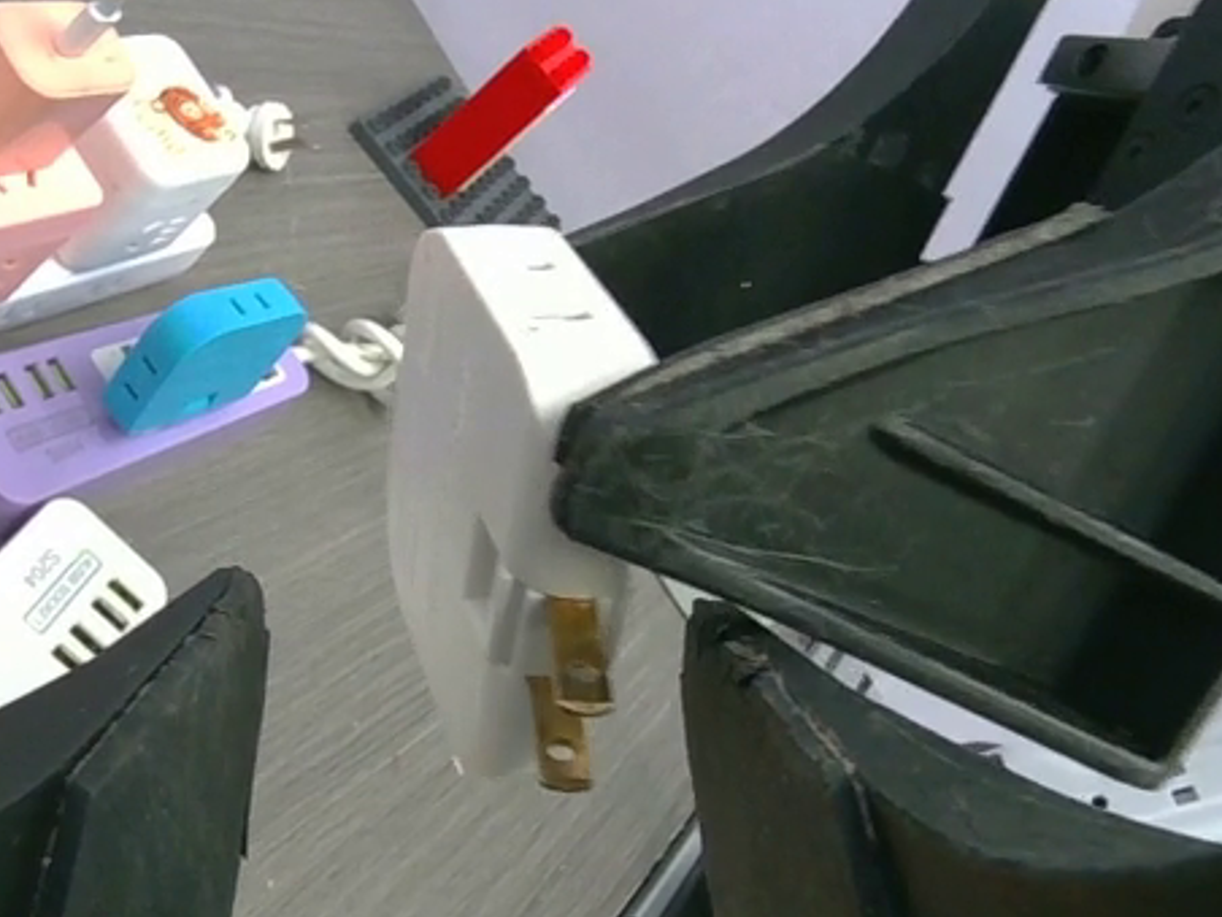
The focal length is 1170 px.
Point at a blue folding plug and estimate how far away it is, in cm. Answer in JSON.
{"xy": [206, 353], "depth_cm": 36.8}
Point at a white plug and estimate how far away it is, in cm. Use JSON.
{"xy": [525, 339], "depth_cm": 13.1}
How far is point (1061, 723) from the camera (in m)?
0.134
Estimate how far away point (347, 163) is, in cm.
63.6
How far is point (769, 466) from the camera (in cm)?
12.2
